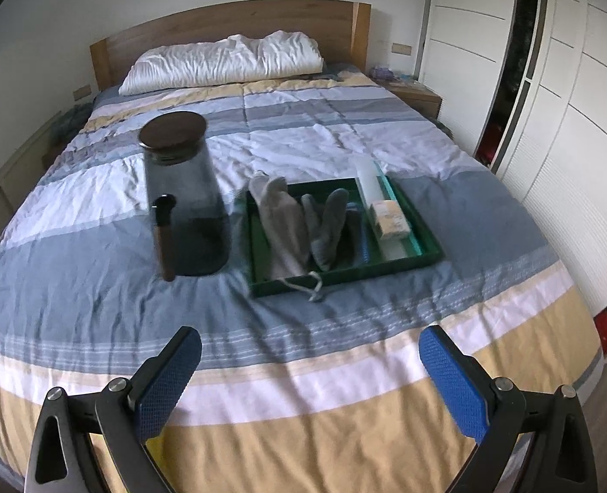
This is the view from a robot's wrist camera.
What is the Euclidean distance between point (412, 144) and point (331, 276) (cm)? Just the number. 57.8
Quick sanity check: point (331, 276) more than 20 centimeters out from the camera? Yes
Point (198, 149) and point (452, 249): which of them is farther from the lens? point (452, 249)
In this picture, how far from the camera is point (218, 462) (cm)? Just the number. 25.5
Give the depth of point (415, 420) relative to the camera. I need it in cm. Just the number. 29.3
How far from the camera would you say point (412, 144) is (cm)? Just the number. 75.9
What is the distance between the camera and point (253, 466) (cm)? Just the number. 25.7
